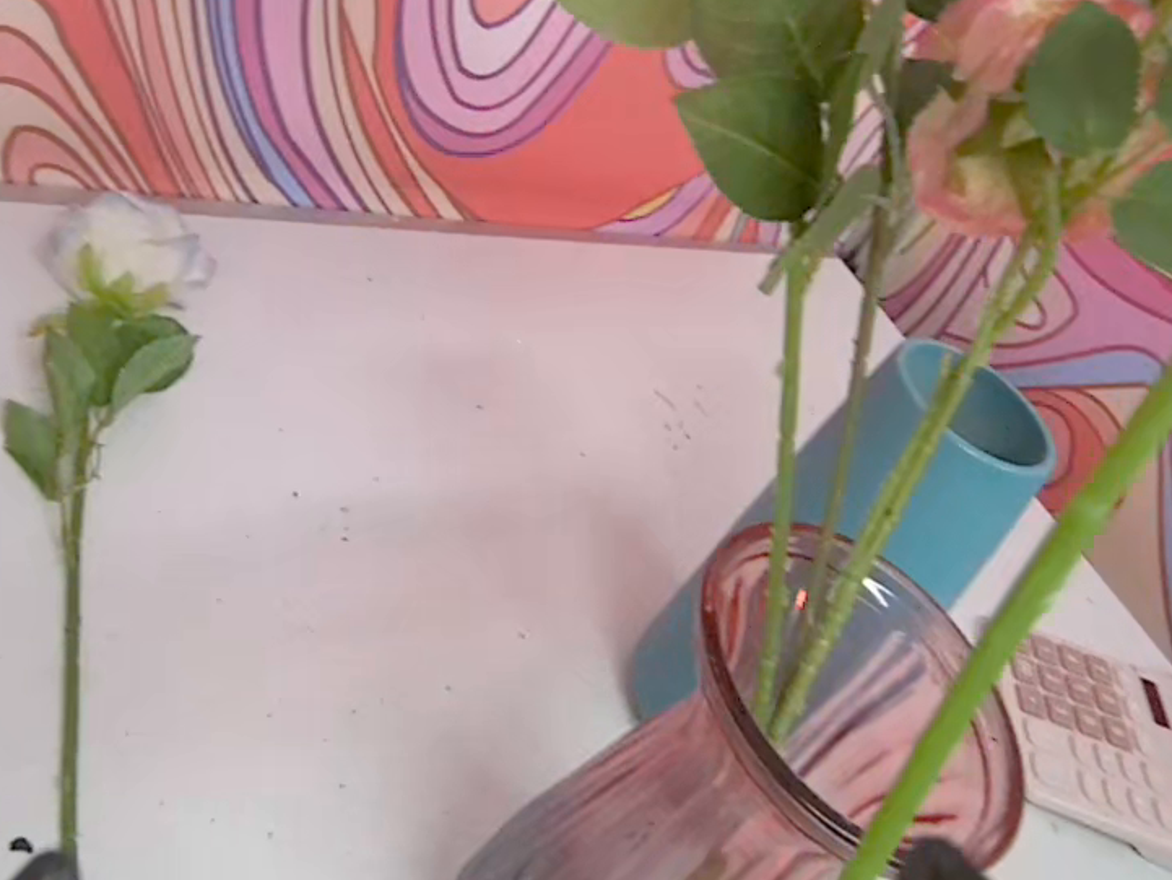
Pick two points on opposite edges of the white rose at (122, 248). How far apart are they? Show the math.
Real size ≈ 7.8 cm
Opposite edges: (52, 240), (207, 258)
Size in the image = √((207 - 52)² + (258 - 240)²) = 156 px
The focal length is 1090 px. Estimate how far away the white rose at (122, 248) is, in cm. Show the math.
Depth = focal length · real size / size in the image = 1090 · 7.8 / 156 = 54.5 cm
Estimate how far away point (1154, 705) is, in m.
0.652
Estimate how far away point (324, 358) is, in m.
0.633
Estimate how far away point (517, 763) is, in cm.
48.9
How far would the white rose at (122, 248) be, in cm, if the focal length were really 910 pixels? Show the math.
Depth = focal length · real size / size in the image = 910 · 7.8 / 156 = 45.5 cm
